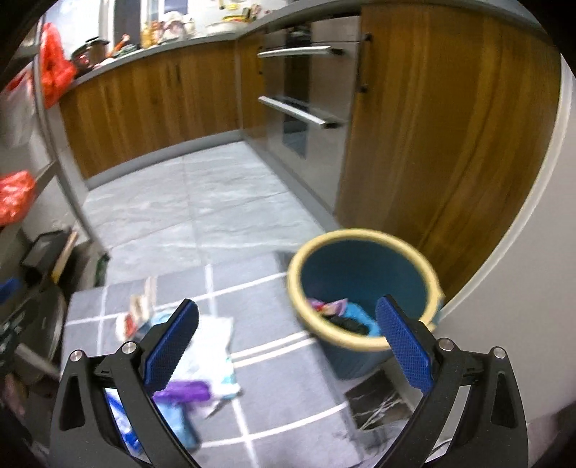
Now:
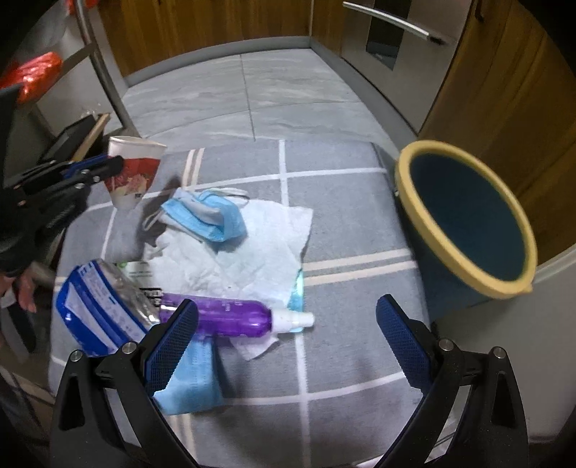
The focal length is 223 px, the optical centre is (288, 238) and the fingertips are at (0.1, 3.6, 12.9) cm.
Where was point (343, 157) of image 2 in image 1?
[252, 272]
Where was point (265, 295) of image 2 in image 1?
[208, 377]
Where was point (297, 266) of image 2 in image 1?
[225, 356]
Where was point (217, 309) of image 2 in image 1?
[178, 386]
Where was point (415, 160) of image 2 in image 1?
[309, 258]
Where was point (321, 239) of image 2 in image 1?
[241, 336]
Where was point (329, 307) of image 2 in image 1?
[251, 379]
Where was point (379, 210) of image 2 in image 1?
[281, 308]
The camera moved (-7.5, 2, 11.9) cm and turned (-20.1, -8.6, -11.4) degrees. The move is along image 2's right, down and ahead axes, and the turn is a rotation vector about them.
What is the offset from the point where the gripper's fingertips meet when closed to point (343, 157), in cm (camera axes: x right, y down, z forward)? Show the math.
In image 1: (252, 272)
Lens distortion: too large to triangulate
Depth by eye ~ 27.8 cm
Right of the camera ~ 7.4 cm
Down from the camera ~ -10.7 cm
Offset = (right, down, depth) - fingertips = (7.4, -10.7, 27.8) - (0.1, 3.6, 12.9) = (7.3, -14.3, 14.9) cm
Between the fingers? no
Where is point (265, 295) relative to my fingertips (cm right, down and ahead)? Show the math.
In image 1: (208, 377)
Lens distortion: too large to triangulate
Depth by eye ~ 19.4 cm
Right of the camera ~ -2.0 cm
Down from the camera ~ 5.2 cm
Offset = (right, down, depth) - fingertips = (-2.0, 5.2, 19.4) - (0.1, 3.6, 12.9) = (-2.1, 1.6, 6.5) cm
Between the fingers? no
